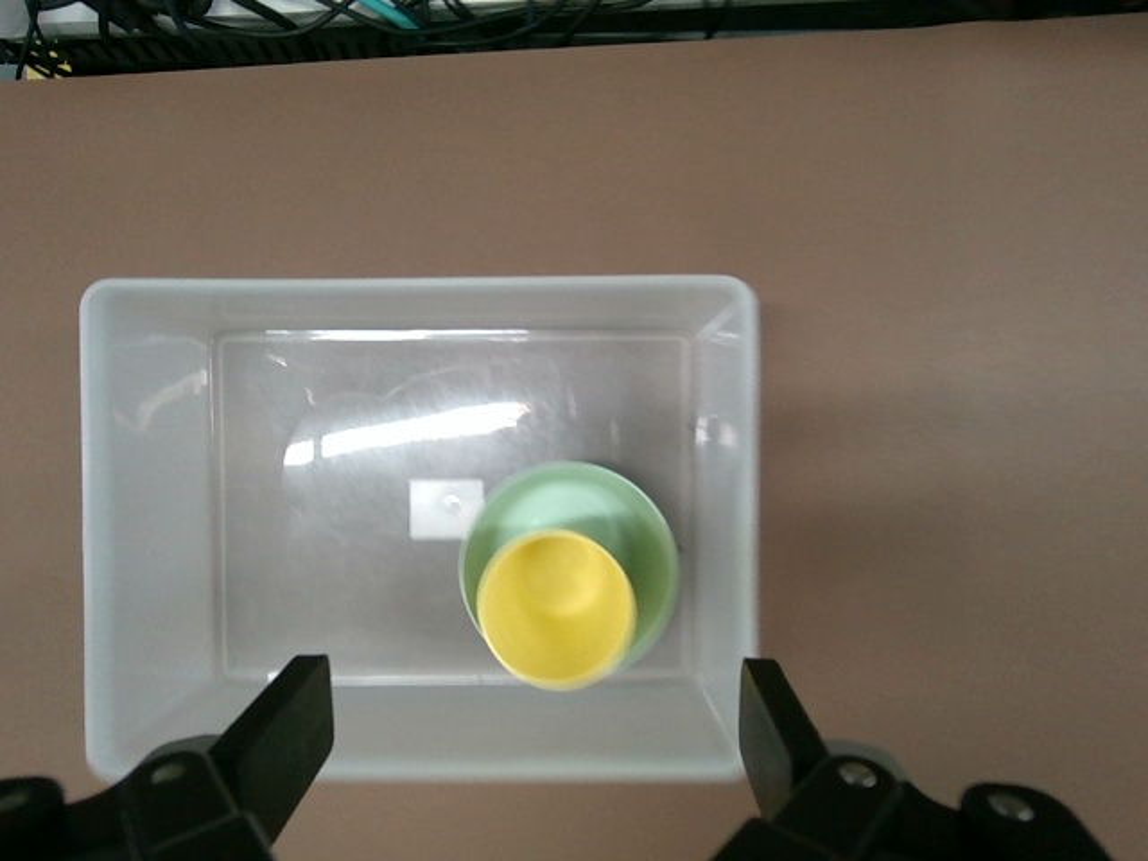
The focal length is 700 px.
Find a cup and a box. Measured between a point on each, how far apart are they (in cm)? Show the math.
Cup: at (556, 608), depth ≈ 35.6 cm
Box: at (126, 539), depth ≈ 34.8 cm
Difference across the image ≈ 22.0 cm
Depth difference = 35.6 - 34.8 = 0.8 cm
Distance = sqrt(difference across the image^2 + depth difference^2) = sqrt(22.0^2 + 0.8^2) = 22.0 cm
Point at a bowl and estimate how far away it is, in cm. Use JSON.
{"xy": [641, 524], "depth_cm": 38.0}
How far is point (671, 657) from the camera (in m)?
0.43
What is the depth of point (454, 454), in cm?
42.9
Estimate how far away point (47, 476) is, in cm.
42.9
